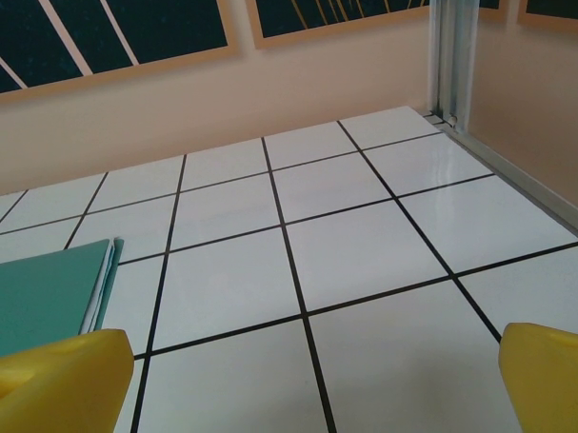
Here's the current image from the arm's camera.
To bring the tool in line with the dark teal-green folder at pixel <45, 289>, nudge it left.
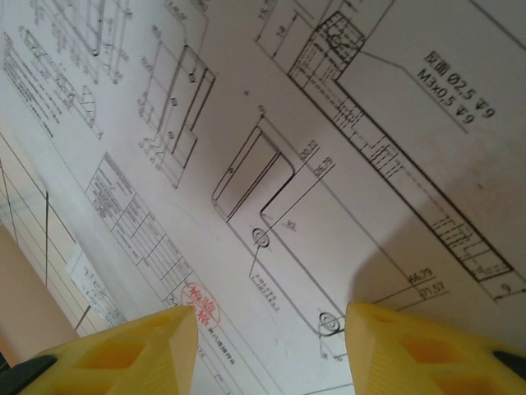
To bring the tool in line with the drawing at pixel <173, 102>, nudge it left.
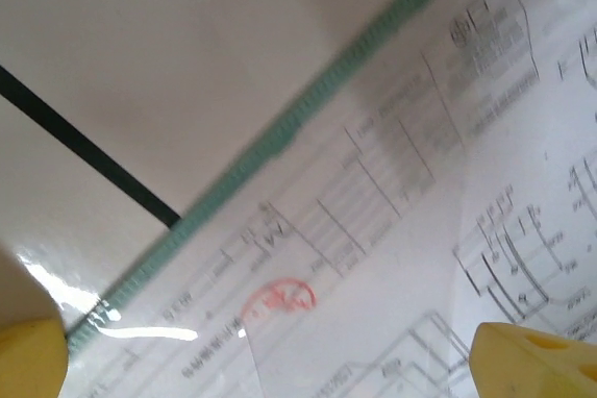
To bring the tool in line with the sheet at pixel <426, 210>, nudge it right.
